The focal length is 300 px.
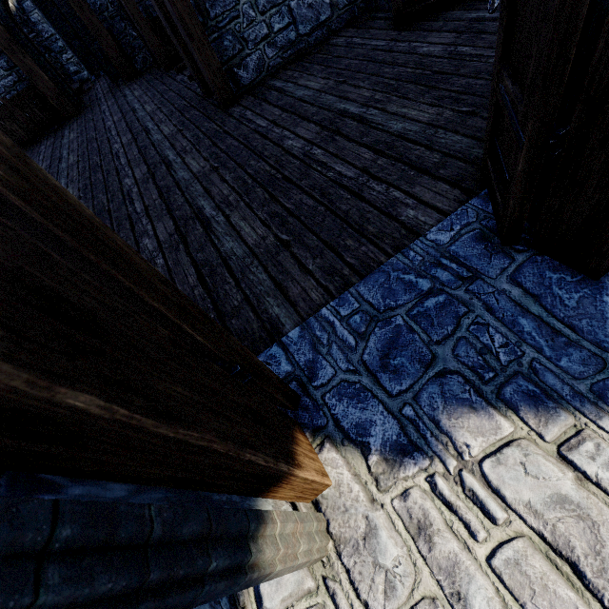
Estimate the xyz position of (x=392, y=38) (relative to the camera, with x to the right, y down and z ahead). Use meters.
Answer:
(1.21, -3.66, 4.19)

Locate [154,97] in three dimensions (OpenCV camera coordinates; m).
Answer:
(-3.47, -4.79, 7.05)

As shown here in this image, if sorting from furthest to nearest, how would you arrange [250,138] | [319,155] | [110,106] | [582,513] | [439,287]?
[110,106] > [250,138] > [319,155] > [439,287] > [582,513]

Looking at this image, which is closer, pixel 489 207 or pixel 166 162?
pixel 489 207

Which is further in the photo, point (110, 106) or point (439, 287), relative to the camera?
point (110, 106)

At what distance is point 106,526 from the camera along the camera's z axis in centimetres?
47

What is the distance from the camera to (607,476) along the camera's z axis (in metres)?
1.16

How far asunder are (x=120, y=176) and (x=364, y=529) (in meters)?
5.72

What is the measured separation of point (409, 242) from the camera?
2129 millimetres

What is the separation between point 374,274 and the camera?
2.07 m

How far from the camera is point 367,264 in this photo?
84.7 inches

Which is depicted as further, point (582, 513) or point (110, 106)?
point (110, 106)

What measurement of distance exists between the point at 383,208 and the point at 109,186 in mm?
4593

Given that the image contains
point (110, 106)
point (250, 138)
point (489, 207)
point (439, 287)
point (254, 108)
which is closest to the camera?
point (439, 287)

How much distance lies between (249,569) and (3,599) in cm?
61

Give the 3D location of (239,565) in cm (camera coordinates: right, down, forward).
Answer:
(-16, 64, 75)

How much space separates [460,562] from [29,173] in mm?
1788

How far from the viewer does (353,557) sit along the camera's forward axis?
1293 millimetres

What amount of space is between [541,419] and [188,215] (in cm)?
348

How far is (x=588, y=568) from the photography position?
106 centimetres

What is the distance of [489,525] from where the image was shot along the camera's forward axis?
3.94ft

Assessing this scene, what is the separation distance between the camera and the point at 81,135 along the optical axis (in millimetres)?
7523

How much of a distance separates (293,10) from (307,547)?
6.58 m
